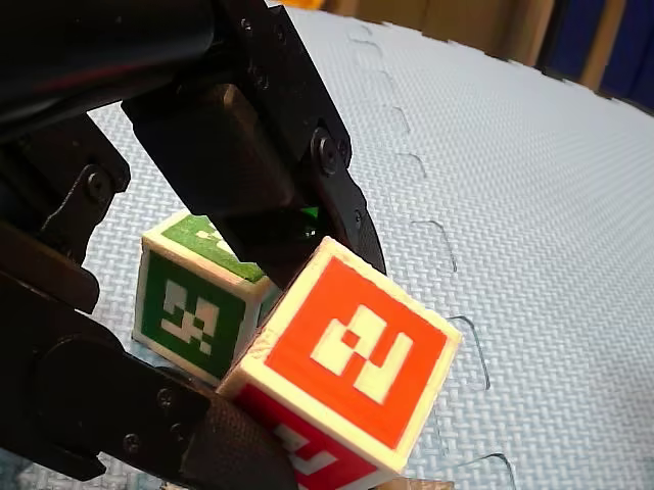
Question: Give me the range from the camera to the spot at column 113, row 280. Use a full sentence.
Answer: The spot at column 113, row 280 has a depth from the camera of 19.6 cm.

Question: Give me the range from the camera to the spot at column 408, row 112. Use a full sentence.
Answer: The spot at column 408, row 112 has a depth from the camera of 34.7 cm.

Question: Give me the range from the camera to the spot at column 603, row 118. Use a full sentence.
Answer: The spot at column 603, row 118 has a depth from the camera of 43.6 cm.

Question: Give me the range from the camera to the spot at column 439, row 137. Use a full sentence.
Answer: The spot at column 439, row 137 has a depth from the camera of 32.8 cm.

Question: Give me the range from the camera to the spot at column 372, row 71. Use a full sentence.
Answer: The spot at column 372, row 71 has a depth from the camera of 39.1 cm.

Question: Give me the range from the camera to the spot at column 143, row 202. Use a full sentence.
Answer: The spot at column 143, row 202 has a depth from the camera of 23.4 cm.

